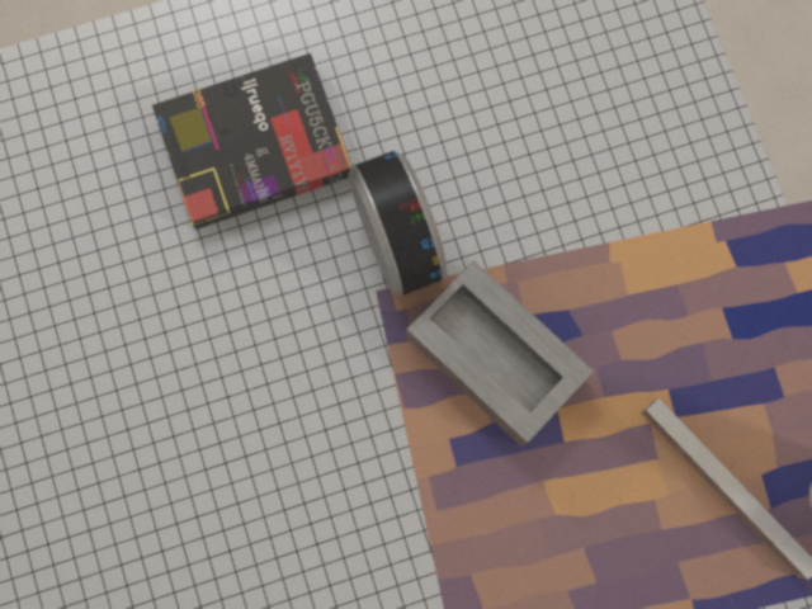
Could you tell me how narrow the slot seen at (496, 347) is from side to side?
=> About 3.0 cm
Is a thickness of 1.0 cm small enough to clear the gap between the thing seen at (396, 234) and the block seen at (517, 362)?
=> No
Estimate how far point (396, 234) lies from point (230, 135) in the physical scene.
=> About 14.9 cm
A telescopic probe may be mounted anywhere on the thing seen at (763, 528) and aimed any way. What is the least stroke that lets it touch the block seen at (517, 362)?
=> About 4.1 cm
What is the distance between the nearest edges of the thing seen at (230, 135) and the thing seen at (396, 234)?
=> About 1.4 cm
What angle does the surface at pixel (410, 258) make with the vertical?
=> About 45 deg
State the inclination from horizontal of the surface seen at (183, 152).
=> About 0 deg
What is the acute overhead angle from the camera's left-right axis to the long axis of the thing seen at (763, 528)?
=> About 47 deg
